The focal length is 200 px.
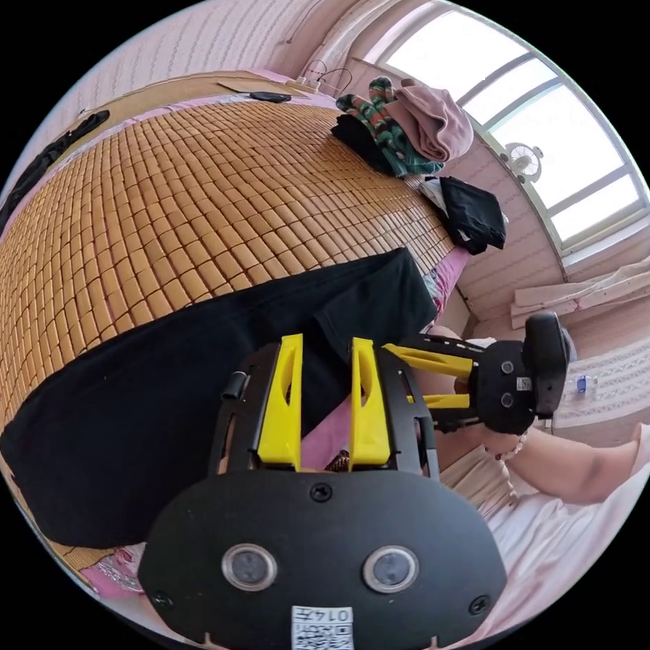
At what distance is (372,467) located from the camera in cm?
5.7

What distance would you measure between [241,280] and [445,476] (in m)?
0.361

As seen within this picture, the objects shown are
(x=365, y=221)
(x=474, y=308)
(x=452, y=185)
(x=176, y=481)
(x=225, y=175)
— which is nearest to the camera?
(x=176, y=481)

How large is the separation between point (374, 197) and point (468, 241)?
0.334 metres

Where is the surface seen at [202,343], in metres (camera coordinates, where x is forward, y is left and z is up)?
(0.179, 0.124, -0.017)

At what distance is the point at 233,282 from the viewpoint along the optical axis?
0.218 m

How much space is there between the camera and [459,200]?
0.455 metres

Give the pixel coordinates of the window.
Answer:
(546, 123)

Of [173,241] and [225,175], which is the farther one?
[225,175]

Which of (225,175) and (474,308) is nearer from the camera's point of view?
(225,175)

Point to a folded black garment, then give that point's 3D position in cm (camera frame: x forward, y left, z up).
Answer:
[472,212], at (45.7, -45.0, 35.4)

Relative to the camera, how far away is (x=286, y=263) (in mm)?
252

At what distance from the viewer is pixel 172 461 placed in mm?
131

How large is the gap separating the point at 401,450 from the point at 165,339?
0.718 ft

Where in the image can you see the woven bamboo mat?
[164,202]

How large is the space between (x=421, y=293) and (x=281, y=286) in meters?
0.243

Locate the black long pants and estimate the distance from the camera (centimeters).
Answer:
[170,385], 15.5 centimeters

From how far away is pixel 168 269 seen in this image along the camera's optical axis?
19.1 cm

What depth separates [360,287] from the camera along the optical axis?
0.272m

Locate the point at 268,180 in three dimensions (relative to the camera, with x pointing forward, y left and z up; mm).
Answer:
(289, 99, 251)

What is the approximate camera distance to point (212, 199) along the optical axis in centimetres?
24.1
